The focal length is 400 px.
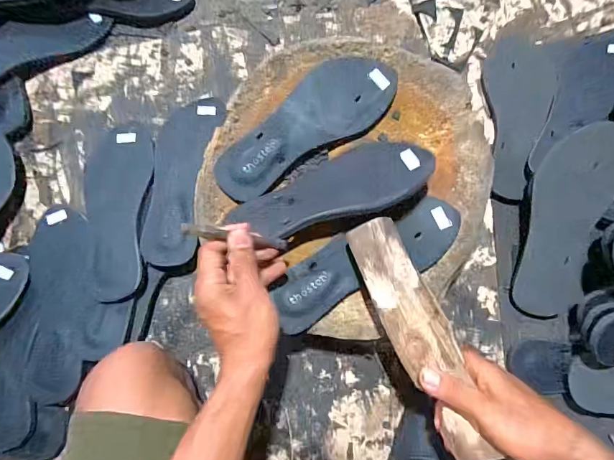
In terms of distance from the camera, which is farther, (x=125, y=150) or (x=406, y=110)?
(x=125, y=150)

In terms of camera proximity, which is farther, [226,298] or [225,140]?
[225,140]

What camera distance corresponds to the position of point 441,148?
0.47 metres

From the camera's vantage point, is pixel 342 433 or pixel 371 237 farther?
pixel 342 433

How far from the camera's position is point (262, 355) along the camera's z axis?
0.36m

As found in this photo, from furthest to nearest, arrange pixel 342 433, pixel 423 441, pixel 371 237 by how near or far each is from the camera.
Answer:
pixel 342 433, pixel 423 441, pixel 371 237

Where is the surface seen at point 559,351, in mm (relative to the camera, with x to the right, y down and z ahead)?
(313, 152, 485)

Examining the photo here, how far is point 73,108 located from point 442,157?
1.695 ft

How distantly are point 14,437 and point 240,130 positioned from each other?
0.48 metres

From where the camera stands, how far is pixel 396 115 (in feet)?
1.59

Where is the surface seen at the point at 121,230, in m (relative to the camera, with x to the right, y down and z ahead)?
(-0.235, 0.001, 0.521)

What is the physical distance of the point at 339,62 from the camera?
1.558 feet

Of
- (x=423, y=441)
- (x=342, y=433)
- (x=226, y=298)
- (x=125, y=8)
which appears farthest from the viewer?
(x=125, y=8)

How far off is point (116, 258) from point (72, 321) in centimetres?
9.2

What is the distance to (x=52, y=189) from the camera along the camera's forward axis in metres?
0.57

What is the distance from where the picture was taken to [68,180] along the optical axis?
57.4cm

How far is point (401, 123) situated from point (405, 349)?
264mm

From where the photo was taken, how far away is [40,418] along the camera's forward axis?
0.53 metres

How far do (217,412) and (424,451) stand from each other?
0.26 metres

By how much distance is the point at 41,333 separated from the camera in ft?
1.72

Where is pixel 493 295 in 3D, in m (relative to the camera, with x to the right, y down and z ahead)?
(0.247, 0.086, 0.519)

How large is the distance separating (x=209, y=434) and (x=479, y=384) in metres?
0.24

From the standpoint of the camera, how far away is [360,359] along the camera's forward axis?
1.723 feet
